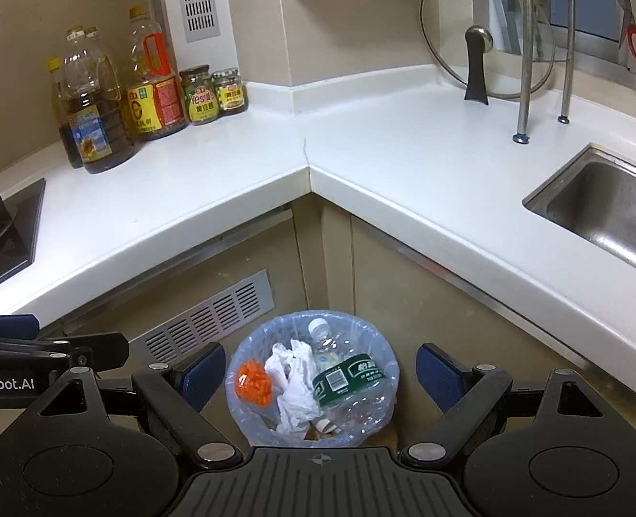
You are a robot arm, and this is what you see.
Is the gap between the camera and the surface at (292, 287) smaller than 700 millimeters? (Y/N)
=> Y
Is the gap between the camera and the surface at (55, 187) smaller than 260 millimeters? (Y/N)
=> N
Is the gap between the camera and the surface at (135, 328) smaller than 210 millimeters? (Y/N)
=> N
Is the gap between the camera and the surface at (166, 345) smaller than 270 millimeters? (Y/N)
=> N
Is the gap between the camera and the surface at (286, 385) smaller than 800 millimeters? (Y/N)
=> Y
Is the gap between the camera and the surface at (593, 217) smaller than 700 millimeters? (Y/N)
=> Y
